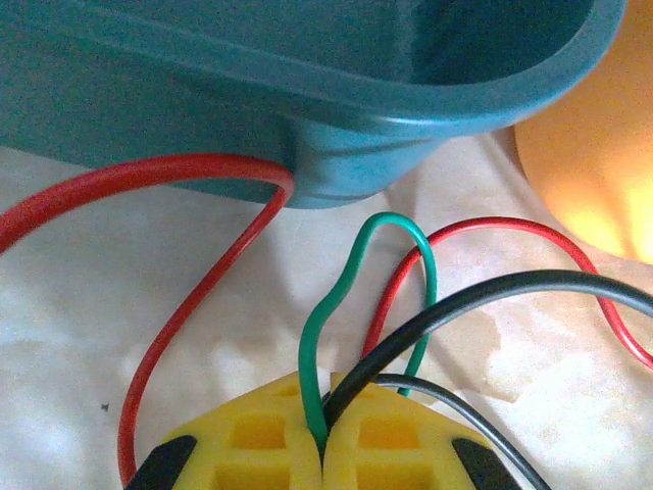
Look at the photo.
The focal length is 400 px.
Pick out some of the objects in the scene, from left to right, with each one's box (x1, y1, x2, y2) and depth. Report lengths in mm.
teal plastic bin: [0, 0, 625, 207], 51 mm
red cable: [361, 216, 653, 369], 127 mm

